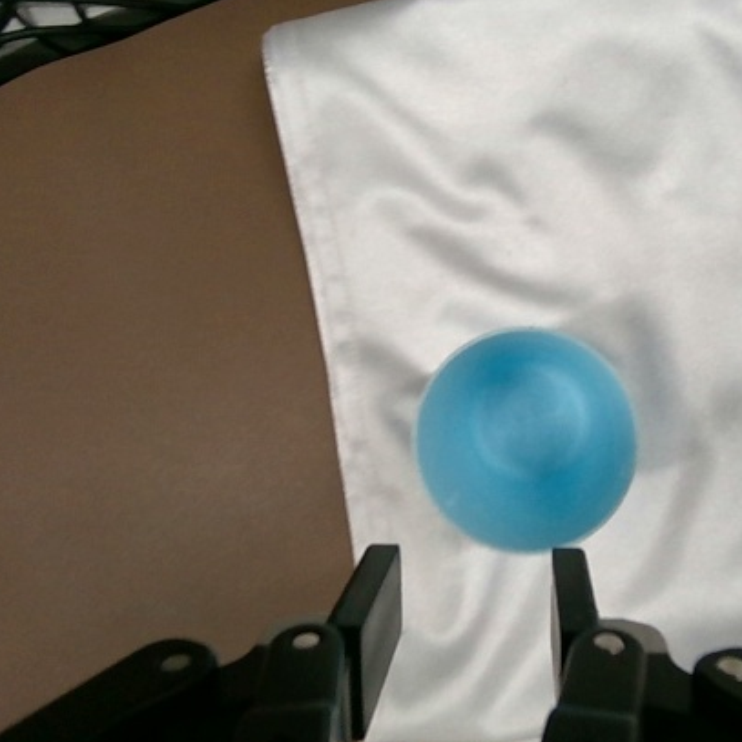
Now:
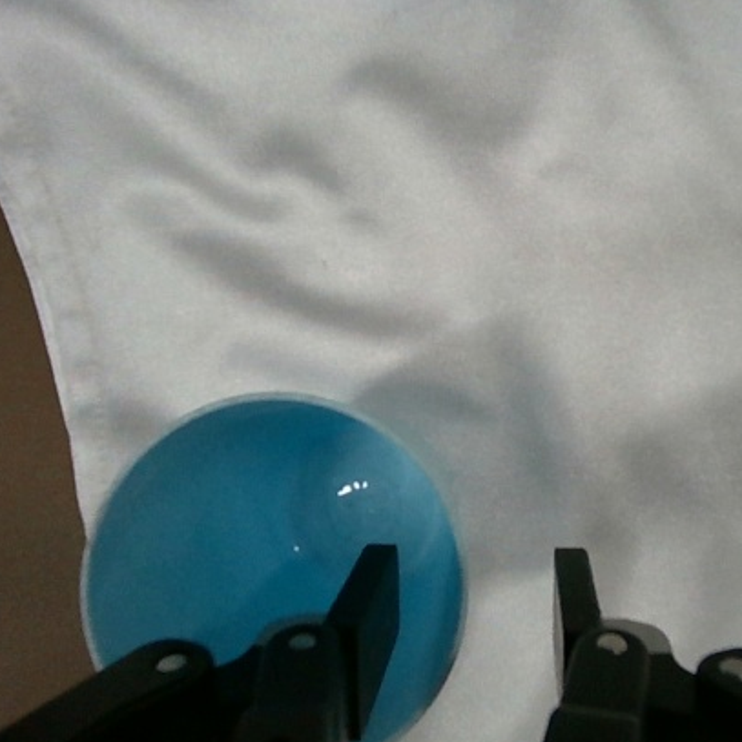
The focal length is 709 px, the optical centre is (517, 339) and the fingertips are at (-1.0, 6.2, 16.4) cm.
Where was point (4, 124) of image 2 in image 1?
[307, 149]
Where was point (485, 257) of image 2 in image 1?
[623, 253]
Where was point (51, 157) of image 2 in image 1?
[332, 171]
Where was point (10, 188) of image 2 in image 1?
[302, 191]
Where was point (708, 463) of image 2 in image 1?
out of view
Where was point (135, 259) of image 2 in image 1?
[380, 243]
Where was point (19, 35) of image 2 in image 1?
[324, 91]
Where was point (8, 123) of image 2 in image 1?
[309, 148]
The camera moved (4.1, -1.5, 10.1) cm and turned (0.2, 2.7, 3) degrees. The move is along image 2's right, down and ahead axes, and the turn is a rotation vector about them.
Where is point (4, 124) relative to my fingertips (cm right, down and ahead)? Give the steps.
Match in image 1: (307, 149)
Lens distortion: small
Without the rotation = (307, 149) rotated by (-0.2, -2.7, -3) degrees = (261, 161)
Shift in x = 261 - 4 = 257 px
Pixels from centre = 261 - 517 = -256 px
Depth = (focal length * move right - pixels from centre * move ahead) / shift = (709 * 4.1 - (-256) * 10.1) / 257 = (2906.9 - (-2585.6)) / 257 = 5492.5 / 257 = 21.4 cm
Right of the camera ≈ -15.7 cm
Down from the camera ≈ -6.6 cm
Offset = (right, down, depth) - fingertips = (-15.7, -6.6, 21.4) - (-1.0, 6.2, 16.4) = (-14.7, -12.8, 5.0) cm
Would closing now pinch that exact spot? no
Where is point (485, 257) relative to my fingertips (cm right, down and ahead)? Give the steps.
Match in image 1: (623, 253)
Lens distortion: small
Without the rotation = (623, 253) rotated by (-0.2, -2.7, -3) degrees = (584, 251)
Shift in x = 584 - 485 = 99 px
Pixels from centre = 584 - 517 = 67 px
Depth = (focal length * move right - pixels from centre * move ahead) / shift = (709 * 4.1 - 67 * 10.1) / 99 = (2906.9 - 676.7) / 99 = 2230.2 / 99 = 22.5 cm
Right of the camera = (x - centre x) * depth / focal length = (485 - 517) * 22.5 / 709 = -1.0 cm
Down from the camera = (y - centre y) * depth / focal length = (257 - 339) * 22.5 / 709 = -2.6 cm
Offset = (right, down, depth) - fingertips = (-1.0, -2.6, 22.5) - (-1.0, 6.2, 16.4) = (0.0, -8.8, 6.1) cm
Would closing now pinch that exact spot? no
